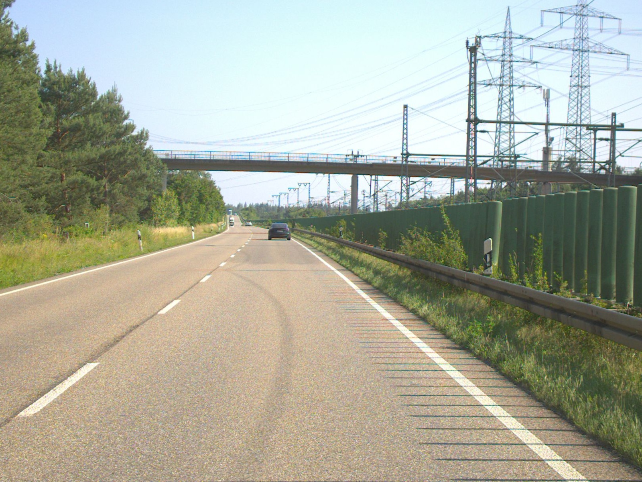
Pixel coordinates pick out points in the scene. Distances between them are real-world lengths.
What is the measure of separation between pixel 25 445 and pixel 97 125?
70818 mm

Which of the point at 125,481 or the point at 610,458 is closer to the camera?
the point at 125,481

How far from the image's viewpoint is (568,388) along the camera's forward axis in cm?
1190

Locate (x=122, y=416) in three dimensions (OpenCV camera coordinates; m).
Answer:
(-1.54, 1.35, 10.61)

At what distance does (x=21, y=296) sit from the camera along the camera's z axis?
2736cm

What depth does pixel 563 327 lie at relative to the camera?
17.4 m

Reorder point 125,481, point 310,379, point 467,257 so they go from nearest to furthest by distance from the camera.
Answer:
point 125,481, point 310,379, point 467,257

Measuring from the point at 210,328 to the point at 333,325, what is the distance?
1.82 metres

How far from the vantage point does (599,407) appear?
1079 cm

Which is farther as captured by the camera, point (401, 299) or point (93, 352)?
point (401, 299)

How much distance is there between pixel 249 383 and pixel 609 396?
3547 mm

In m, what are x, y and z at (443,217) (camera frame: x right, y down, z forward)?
(2.83, -0.53, 31.69)

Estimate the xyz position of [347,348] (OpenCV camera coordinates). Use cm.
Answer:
(32, 131, 1678)

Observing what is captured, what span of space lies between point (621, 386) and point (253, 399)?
3140 millimetres

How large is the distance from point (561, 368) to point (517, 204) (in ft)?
28.9

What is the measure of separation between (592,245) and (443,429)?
630 cm

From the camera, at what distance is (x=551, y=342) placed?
16.1 meters

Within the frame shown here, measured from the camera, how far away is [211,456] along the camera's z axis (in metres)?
9.02

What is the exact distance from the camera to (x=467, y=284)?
82.4ft

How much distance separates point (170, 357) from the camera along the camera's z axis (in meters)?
15.4

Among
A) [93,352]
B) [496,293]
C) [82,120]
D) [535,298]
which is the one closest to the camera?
[93,352]

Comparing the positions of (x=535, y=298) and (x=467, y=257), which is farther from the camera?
(x=467, y=257)

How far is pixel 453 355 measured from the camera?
1600cm
